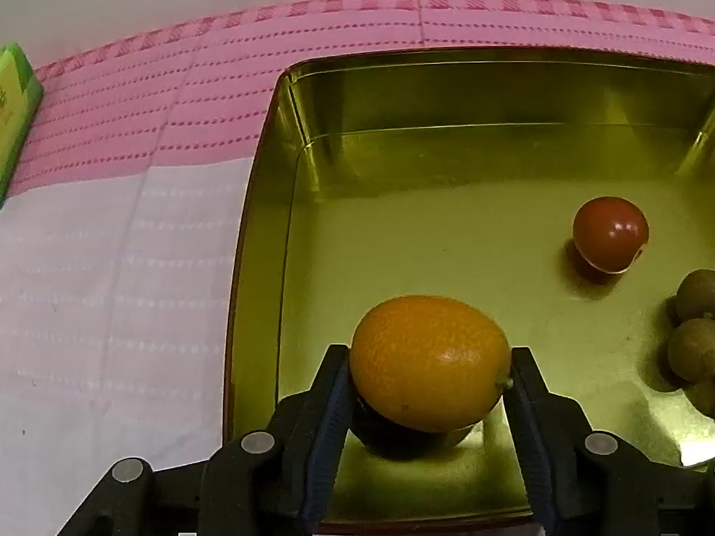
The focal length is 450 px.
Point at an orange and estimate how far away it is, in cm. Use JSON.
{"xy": [430, 360], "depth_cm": 9.6}
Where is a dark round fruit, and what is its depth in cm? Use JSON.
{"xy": [700, 292], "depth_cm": 14.6}
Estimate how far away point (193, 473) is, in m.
0.071
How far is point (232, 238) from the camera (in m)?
0.184
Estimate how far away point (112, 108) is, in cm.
23.8
